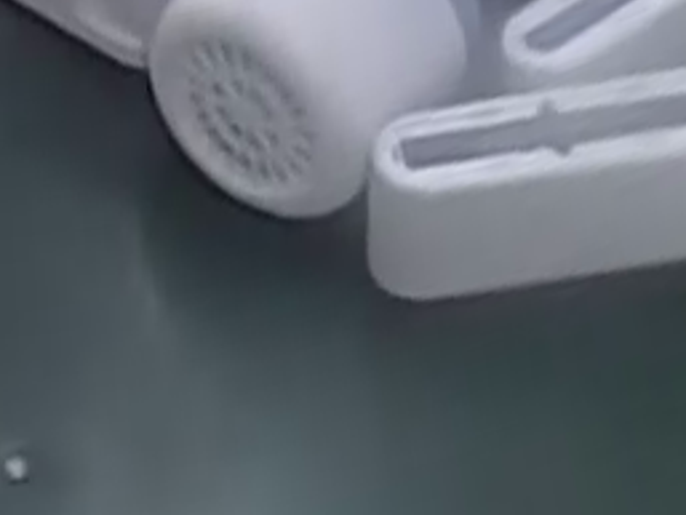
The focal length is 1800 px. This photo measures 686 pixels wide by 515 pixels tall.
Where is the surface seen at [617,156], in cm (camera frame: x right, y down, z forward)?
(5.6, -2.1, 37.5)

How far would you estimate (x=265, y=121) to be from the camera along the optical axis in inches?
15.06

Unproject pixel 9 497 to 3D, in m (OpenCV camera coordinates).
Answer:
(-0.067, 0.048, 0.356)

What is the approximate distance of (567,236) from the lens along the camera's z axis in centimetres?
38.5

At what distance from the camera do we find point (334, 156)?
384mm

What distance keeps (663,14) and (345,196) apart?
0.256 ft

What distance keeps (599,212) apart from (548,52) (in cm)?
3.7

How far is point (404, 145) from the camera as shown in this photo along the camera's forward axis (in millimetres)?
371

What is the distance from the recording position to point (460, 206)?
1.223 feet

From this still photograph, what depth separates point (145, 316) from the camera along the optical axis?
0.383m

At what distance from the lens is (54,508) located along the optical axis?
0.357 m

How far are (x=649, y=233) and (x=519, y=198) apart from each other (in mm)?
34

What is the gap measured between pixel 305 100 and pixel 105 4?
61 millimetres

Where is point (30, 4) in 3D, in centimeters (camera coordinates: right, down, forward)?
(-7.4, -6.0, 42.3)

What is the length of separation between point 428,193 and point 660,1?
71 mm

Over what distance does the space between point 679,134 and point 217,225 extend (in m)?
0.100

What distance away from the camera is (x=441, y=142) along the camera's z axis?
37.3cm

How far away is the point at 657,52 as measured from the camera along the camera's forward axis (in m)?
0.390
